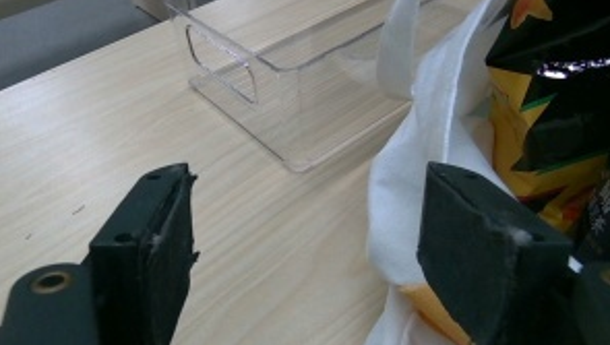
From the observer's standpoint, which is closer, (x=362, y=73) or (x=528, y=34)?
(x=528, y=34)

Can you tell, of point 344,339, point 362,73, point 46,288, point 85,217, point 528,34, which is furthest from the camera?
point 362,73

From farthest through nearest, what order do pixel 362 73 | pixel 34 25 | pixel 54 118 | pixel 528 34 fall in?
pixel 34 25 → pixel 54 118 → pixel 362 73 → pixel 528 34

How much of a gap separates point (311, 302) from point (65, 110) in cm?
26.9

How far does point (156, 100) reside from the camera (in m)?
0.361

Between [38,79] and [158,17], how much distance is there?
5.130ft

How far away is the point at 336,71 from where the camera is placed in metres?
0.282

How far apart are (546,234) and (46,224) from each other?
28.5cm

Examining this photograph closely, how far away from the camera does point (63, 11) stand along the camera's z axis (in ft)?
6.370

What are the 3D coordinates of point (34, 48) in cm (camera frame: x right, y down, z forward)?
(-108.8, -49.8, 171.0)

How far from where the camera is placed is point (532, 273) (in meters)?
0.067

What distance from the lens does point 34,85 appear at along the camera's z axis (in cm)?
38.9

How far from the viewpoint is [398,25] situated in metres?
0.227

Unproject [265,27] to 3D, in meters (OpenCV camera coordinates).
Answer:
(-0.039, -0.142, 0.436)

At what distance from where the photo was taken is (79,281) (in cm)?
6.4

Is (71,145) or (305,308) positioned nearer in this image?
(305,308)

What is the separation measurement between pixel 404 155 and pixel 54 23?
2.114 meters

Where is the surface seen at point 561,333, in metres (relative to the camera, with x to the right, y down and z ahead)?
(0.037, 0.023, 0.068)

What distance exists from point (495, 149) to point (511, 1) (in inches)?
2.63

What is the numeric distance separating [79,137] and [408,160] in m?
0.259

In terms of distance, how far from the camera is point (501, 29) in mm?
197

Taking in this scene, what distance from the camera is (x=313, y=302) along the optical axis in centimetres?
22.8
